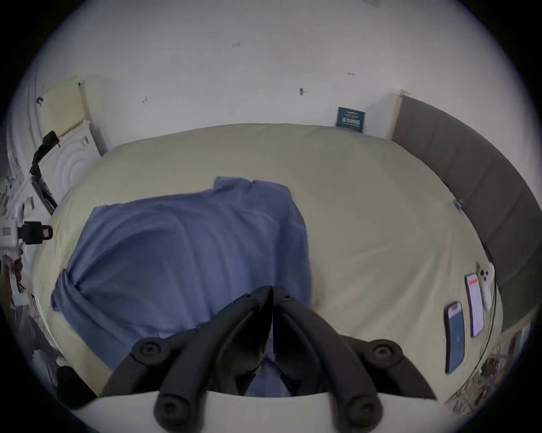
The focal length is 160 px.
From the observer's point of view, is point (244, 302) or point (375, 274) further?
point (375, 274)

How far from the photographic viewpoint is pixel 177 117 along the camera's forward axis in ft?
2.469

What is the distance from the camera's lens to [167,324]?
6.12 inches

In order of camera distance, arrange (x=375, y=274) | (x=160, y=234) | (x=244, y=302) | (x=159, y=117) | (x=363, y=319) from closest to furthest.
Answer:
(x=244, y=302)
(x=363, y=319)
(x=375, y=274)
(x=160, y=234)
(x=159, y=117)

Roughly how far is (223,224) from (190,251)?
0.224ft

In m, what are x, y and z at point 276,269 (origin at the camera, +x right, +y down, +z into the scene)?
(0.007, 0.069, 0.202)

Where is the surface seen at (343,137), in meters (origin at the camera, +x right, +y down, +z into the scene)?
(0.326, -0.356, 0.619)

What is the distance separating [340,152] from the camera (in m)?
0.498

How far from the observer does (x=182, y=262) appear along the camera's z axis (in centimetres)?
21.0

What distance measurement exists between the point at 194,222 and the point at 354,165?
0.465 metres

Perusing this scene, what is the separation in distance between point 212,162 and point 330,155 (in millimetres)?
374

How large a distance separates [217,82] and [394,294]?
107.4cm

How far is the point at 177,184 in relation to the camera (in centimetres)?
37.3

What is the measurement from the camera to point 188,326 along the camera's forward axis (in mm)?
160

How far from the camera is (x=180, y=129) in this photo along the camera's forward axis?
0.811 metres

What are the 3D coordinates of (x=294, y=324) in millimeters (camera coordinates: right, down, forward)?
(11, 50, 63)

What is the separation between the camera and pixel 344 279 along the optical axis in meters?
0.218

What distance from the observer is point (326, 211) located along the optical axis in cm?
30.9

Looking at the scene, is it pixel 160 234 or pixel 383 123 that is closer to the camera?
pixel 160 234

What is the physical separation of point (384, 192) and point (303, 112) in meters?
0.676

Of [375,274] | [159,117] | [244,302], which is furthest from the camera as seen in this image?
[159,117]

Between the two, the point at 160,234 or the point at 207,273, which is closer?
the point at 207,273

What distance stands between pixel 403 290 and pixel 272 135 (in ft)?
2.164
